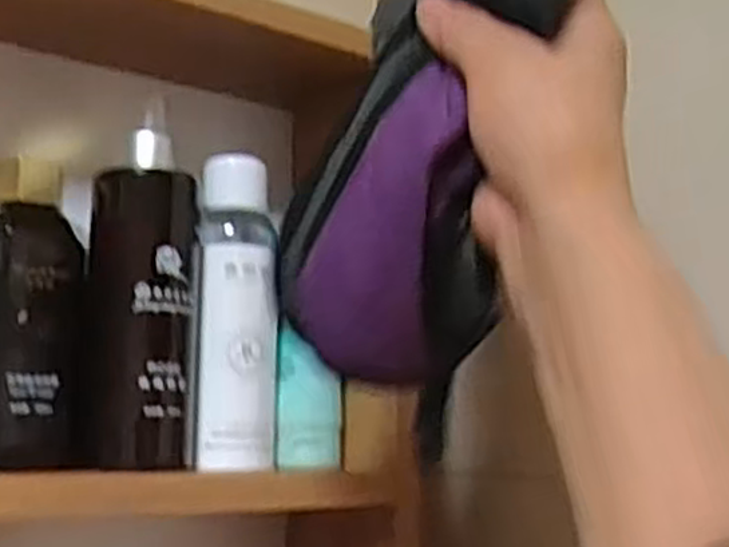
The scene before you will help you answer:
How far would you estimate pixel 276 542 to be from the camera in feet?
1.854

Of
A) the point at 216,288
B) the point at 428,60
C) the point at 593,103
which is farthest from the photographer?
the point at 216,288

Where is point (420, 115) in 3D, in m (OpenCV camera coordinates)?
(0.020, -0.057, 0.343)

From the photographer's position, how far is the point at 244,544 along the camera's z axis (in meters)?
0.557

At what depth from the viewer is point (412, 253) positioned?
34.0cm

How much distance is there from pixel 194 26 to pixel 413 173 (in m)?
0.257

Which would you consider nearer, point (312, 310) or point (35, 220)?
point (312, 310)

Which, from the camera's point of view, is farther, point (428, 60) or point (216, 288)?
point (216, 288)

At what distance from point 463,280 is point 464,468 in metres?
0.237

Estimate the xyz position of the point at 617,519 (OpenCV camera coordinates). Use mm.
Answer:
(70, 69, 270)

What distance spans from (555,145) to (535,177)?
12 millimetres

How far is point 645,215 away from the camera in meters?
0.555

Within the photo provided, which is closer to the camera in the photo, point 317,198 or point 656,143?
point 317,198

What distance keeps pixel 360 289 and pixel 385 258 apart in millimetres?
15

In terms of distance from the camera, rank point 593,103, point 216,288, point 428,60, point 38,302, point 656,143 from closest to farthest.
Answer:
1. point 593,103
2. point 428,60
3. point 38,302
4. point 216,288
5. point 656,143

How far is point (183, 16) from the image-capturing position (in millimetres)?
536

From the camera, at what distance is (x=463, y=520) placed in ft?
1.858

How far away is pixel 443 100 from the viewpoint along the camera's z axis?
34.0 centimetres

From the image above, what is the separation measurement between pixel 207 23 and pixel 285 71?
0.053m

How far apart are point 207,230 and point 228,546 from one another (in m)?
0.185

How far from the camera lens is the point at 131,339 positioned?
18.41 inches

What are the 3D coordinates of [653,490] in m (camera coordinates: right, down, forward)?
(0.079, 0.059, 0.264)

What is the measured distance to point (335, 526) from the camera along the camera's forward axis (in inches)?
21.70
